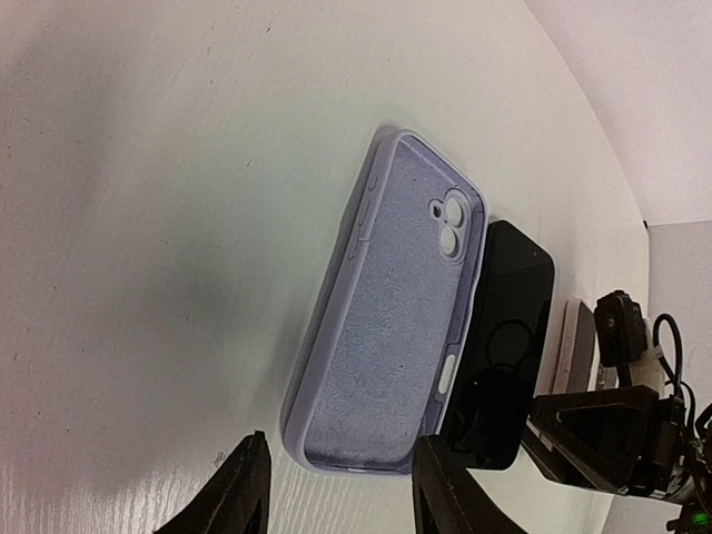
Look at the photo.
The lavender phone case at 394,312 — how far ahead of the fingertips along the approach axis? Tell me briefly. 76 mm ahead.
How far is the lavender phone case at 394,312 displaced sideways from the gripper fingers? Tell me briefly. About 21 mm right.
